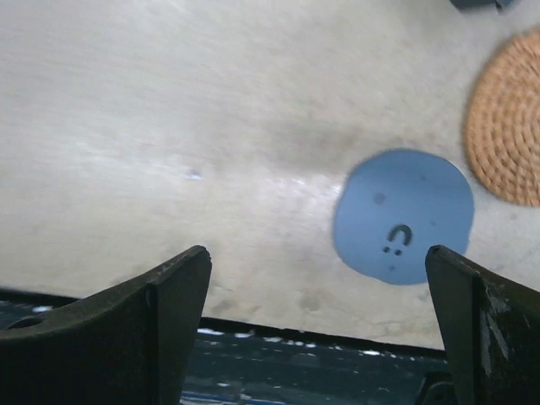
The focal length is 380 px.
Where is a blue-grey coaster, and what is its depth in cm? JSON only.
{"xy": [405, 209], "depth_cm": 21.6}
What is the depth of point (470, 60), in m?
0.18
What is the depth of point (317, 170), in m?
0.21
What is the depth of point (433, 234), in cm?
22.4
